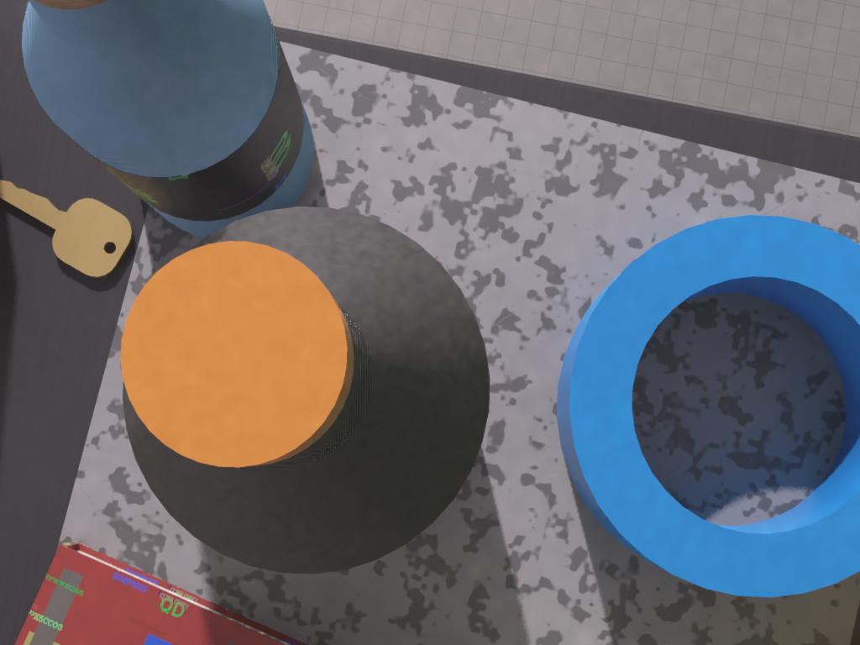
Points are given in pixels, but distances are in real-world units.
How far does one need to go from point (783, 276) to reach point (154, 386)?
29.3 centimetres

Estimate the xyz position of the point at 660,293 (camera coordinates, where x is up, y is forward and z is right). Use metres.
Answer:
(0.009, 0.459, 0.069)

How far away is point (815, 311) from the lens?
0.48 meters

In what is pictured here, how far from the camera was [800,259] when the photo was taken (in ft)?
1.51

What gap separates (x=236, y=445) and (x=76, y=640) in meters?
0.30

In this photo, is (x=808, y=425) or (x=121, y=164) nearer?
(x=121, y=164)

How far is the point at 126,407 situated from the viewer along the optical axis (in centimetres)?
31.6

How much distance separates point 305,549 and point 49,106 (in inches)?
5.25

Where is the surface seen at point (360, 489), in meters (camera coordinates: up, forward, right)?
(-0.031, 0.284, -0.013)

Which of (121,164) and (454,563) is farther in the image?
(454,563)

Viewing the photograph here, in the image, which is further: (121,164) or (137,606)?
(137,606)

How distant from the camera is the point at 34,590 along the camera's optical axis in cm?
50.0

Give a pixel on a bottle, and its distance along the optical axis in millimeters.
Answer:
[284,376], 204 millimeters

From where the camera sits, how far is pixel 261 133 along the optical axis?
0.40 metres

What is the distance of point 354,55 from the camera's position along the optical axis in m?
0.52

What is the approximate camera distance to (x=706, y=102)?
51.68 inches

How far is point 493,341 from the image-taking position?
50.6 cm

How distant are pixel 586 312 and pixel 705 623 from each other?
0.353 feet
